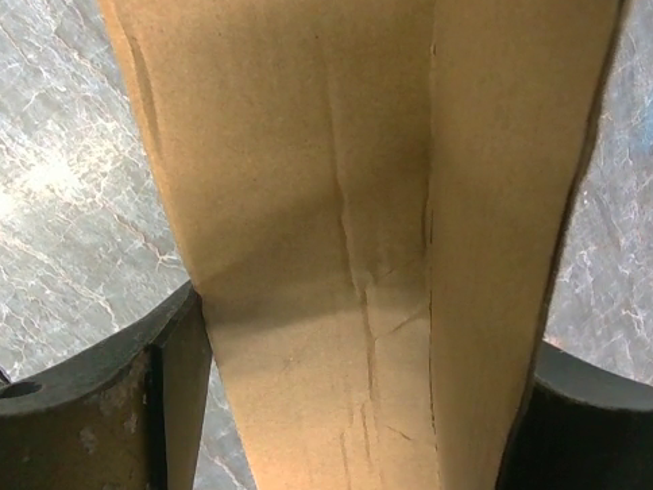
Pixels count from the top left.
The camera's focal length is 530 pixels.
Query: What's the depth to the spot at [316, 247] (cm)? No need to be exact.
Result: The depth is 12 cm.
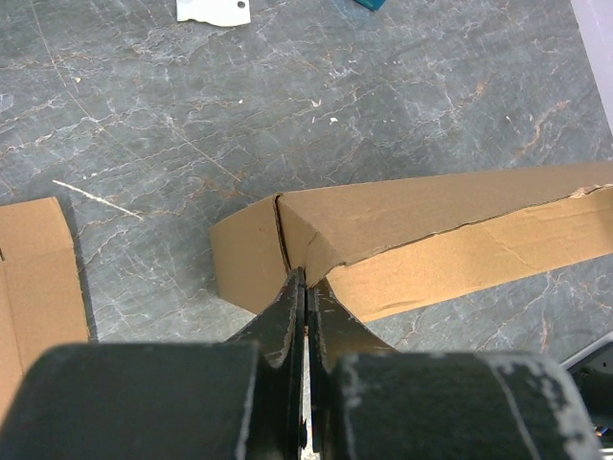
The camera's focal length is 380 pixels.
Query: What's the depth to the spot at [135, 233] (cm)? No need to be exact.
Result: The depth is 30 cm.
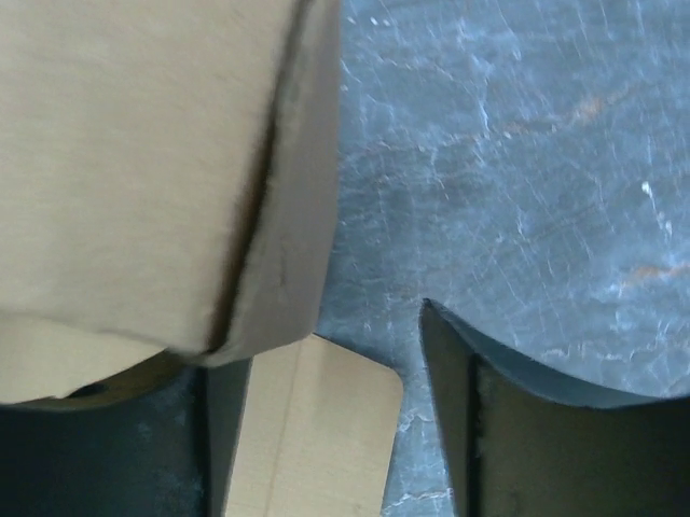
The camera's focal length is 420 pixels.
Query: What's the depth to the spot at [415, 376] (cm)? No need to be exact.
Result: The depth is 23 cm.
